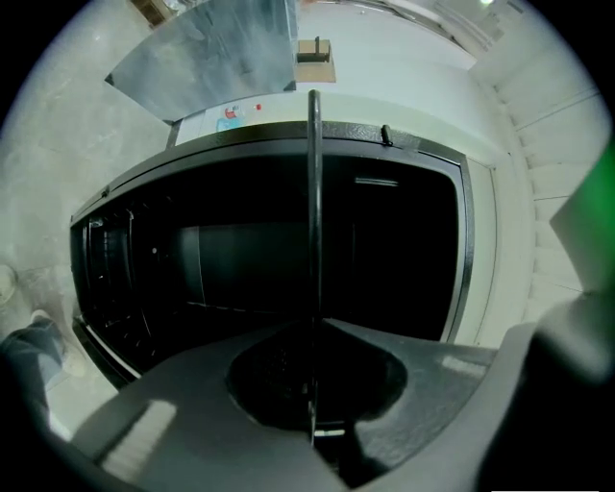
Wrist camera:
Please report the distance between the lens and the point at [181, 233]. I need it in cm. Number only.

36.8

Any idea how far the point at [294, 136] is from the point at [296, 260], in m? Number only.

0.302

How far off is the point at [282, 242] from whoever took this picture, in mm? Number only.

364

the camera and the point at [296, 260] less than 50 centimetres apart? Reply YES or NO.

YES

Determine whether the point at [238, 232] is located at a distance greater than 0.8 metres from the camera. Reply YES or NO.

NO

